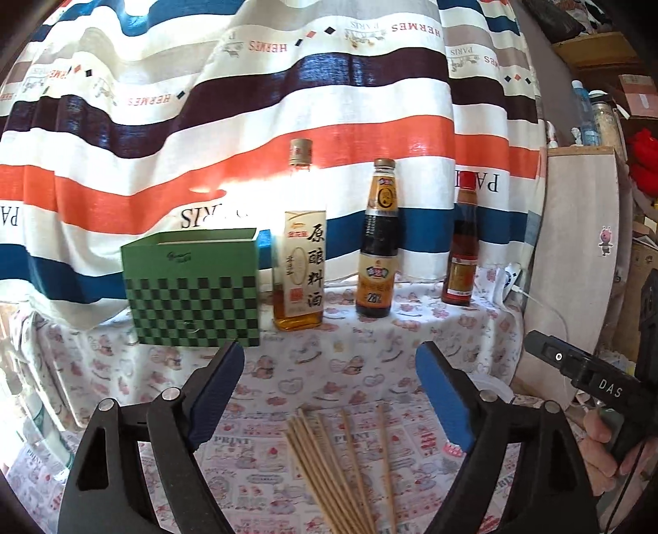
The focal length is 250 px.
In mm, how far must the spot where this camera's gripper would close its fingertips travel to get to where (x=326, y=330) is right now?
218

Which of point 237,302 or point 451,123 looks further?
point 451,123

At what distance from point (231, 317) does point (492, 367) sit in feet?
1.758

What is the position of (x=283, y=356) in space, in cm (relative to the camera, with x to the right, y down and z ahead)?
(-5.8, 11.1, 32.4)

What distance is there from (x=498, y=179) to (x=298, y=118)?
0.355 m

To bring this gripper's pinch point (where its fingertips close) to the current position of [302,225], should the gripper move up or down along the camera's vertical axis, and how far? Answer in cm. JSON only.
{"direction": "up", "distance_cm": 9.4}

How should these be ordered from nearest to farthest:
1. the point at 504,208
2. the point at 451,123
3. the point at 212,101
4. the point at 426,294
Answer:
the point at 212,101 < the point at 451,123 < the point at 504,208 < the point at 426,294

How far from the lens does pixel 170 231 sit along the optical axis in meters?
0.347

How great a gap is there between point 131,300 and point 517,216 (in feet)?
2.223

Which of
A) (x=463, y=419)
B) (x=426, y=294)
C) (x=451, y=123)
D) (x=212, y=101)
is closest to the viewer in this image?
(x=463, y=419)

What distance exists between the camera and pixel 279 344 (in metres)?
0.321

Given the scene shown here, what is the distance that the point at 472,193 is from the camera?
0.385 meters

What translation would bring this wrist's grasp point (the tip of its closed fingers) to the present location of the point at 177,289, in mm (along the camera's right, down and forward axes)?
(-172, -17, 121)

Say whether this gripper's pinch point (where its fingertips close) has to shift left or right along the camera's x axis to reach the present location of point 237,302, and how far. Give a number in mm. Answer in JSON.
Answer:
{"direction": "left", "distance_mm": 102}

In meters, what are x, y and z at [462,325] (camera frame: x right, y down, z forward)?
(0.239, 0.091, 0.394)

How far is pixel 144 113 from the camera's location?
0.275 meters

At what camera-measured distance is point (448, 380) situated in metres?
0.077

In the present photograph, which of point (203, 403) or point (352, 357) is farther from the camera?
point (352, 357)

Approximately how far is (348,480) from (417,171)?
0.422 meters

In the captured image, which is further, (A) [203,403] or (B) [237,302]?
(B) [237,302]

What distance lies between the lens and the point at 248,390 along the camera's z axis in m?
0.320

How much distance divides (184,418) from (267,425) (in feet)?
1.061

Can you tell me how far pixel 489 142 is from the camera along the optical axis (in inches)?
13.44

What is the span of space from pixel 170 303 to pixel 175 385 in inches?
5.50

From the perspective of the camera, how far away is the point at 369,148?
0.351m

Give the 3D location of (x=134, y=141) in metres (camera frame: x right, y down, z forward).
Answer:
(-0.316, -0.218, 0.279)

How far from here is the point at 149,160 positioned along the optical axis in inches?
11.26
